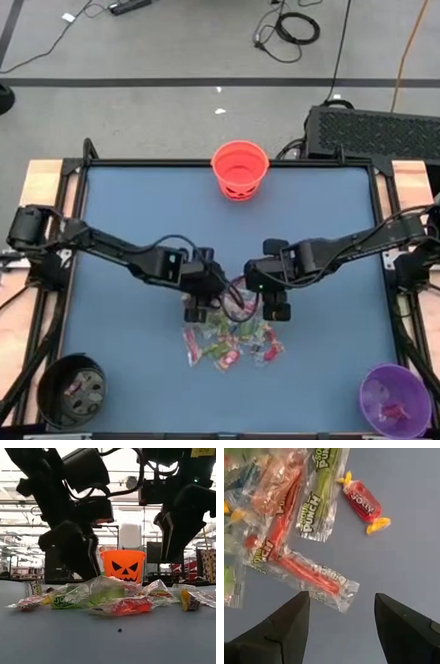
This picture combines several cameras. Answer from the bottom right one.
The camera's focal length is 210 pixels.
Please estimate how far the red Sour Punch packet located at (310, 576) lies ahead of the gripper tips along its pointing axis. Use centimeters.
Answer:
5.5 cm
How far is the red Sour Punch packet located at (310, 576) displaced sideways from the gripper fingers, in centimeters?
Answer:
2.2 cm to the left
